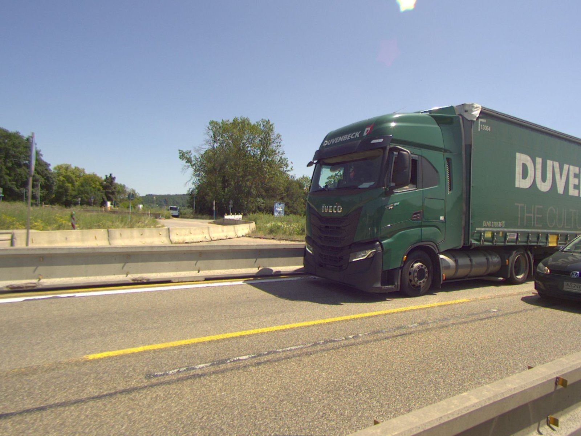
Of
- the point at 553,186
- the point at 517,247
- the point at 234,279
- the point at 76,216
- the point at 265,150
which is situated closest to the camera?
the point at 234,279

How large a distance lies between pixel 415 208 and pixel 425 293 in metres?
1.74

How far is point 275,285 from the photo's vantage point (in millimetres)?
7761

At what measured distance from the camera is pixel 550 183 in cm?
989

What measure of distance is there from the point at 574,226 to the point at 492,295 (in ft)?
18.7

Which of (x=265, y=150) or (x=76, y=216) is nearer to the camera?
(x=76, y=216)

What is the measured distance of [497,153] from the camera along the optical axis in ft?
28.1

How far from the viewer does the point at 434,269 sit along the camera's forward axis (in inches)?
299

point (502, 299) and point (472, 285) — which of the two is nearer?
point (502, 299)

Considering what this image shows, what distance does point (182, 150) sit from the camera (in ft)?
210

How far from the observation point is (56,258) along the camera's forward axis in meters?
6.89

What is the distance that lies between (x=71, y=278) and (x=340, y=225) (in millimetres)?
5553

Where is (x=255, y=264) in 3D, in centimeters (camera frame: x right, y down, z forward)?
(-88, 111, 891)

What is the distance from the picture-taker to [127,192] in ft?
94.4

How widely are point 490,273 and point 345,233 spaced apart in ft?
12.9

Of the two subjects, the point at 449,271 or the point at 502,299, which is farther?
the point at 449,271

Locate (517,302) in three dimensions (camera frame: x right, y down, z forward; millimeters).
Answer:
(4332, 1545, 6772)

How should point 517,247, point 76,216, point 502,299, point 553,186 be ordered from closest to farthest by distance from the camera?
1. point 502,299
2. point 517,247
3. point 553,186
4. point 76,216

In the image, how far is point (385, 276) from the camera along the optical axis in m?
6.92

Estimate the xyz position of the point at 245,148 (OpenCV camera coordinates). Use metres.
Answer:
(-8.52, -12.69, 68.06)

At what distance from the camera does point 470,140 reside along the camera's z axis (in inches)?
313

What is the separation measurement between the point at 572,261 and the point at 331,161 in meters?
5.36

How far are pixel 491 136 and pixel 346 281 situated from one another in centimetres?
474
